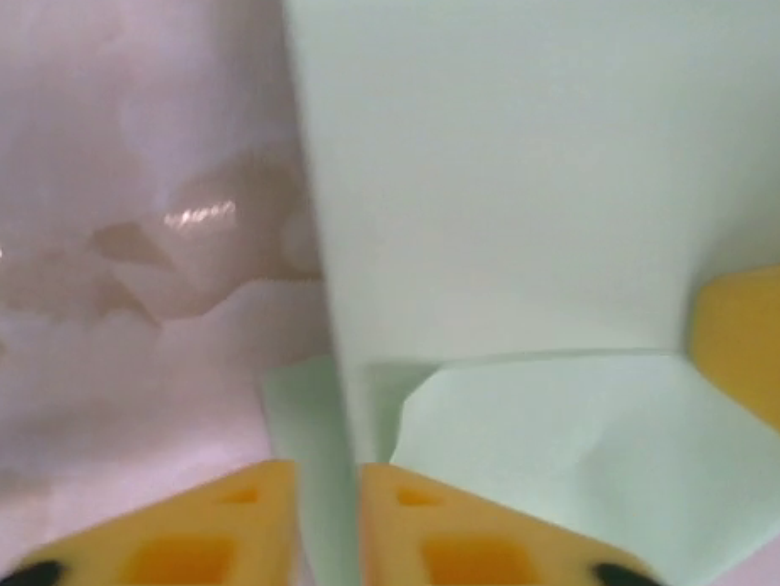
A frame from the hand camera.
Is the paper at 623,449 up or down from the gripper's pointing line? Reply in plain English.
To aim directly at the paper at 623,449, the end effector must shift, in its own frame, down.

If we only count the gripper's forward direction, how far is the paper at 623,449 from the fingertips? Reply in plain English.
Ignoring sideways offset, the paper at 623,449 is ahead of the fingertips along the approach axis by 0.032 m.

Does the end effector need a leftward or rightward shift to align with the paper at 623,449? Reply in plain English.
For alignment with the paper at 623,449, the direction of travel is right.

